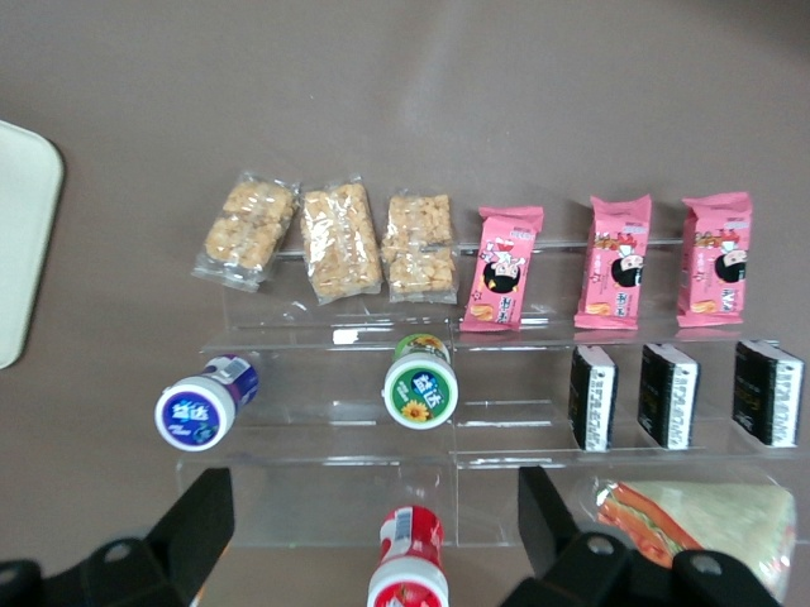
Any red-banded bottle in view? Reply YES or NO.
YES
